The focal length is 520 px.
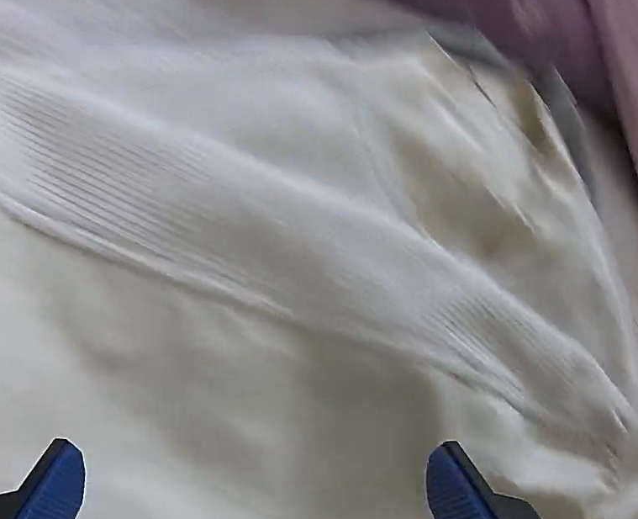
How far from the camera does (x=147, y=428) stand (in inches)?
6.51

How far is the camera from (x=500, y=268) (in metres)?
0.251

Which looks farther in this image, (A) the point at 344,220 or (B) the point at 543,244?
(B) the point at 543,244

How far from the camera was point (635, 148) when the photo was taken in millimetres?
406

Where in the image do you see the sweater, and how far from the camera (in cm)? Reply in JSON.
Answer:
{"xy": [255, 290], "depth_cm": 20.4}

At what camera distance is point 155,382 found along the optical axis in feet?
0.568

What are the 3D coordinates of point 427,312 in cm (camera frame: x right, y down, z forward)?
(4.7, 2.2, 22.0)

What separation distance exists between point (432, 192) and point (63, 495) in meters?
0.205

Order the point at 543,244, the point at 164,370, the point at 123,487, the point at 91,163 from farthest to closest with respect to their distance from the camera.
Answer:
the point at 543,244, the point at 91,163, the point at 164,370, the point at 123,487

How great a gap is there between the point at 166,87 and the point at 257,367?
0.467ft

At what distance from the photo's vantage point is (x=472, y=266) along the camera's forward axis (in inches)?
9.46

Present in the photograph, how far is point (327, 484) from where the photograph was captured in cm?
18.2

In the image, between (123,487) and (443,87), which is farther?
(443,87)

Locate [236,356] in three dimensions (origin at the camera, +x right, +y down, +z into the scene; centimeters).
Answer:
(-3.1, 3.6, 18.9)

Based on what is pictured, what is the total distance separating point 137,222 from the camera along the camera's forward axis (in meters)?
0.197

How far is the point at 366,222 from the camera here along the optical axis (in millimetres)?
223

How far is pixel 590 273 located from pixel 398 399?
0.152 meters

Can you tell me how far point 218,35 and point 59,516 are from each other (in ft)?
0.831
